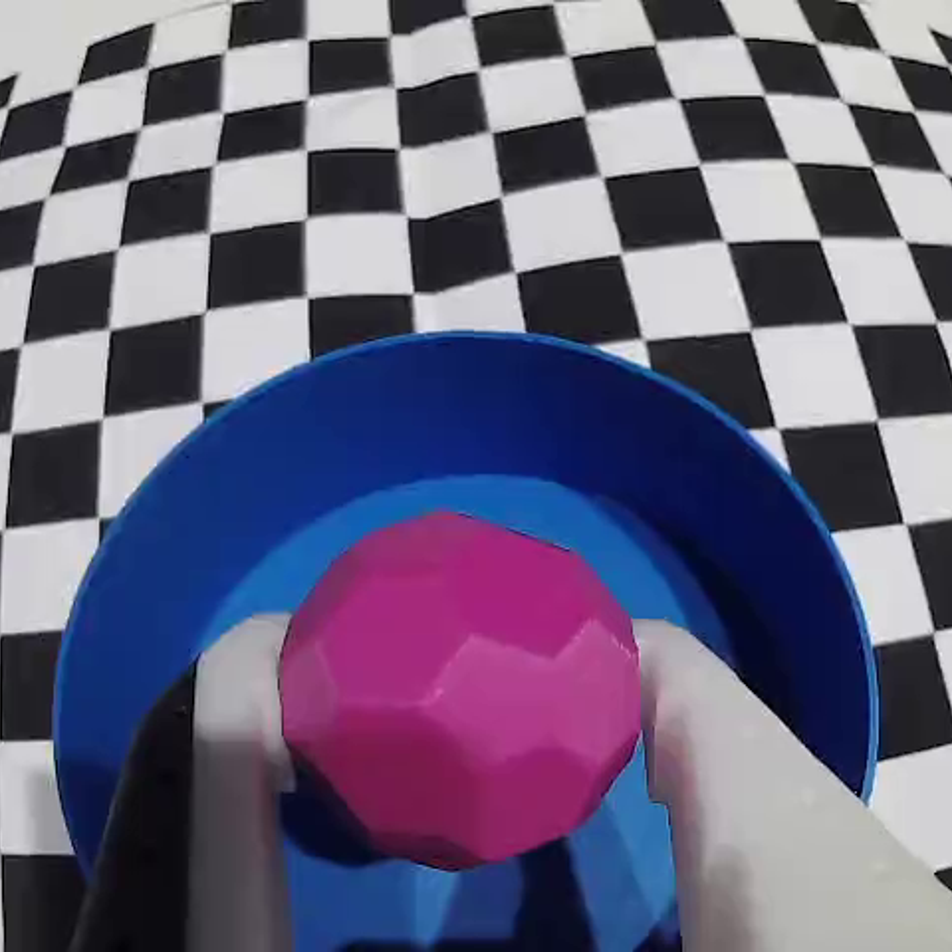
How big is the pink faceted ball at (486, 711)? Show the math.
True size ~ 3.8 cm
Edge pixels: (343, 554), (583, 818)
Size in pixels = sqrt((583 - 343)**2 + (818 - 554)**2) = 357 px
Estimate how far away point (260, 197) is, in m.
0.214
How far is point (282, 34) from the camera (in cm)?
24.1
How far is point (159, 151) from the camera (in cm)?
22.2
